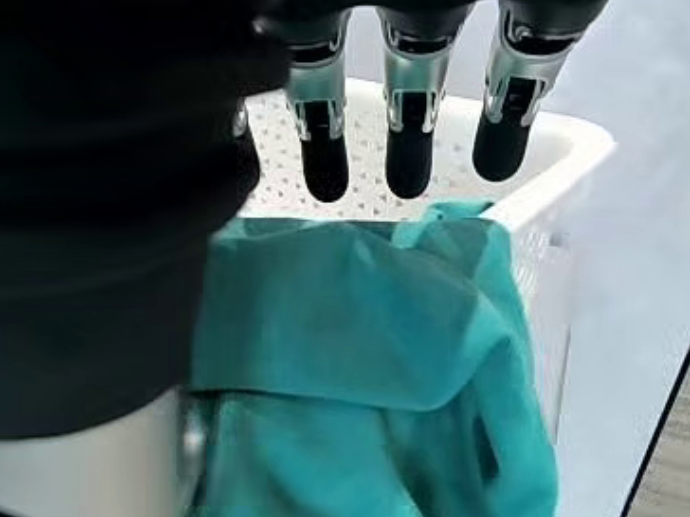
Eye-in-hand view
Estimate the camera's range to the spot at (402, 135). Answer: 17.1 centimeters
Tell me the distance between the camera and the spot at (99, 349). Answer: 6.4 centimeters
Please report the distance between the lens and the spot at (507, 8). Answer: 11.5 centimeters
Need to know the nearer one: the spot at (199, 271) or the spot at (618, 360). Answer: The spot at (199, 271)
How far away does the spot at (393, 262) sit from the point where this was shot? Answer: 11.3 centimeters
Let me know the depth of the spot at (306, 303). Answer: 11.0 centimeters
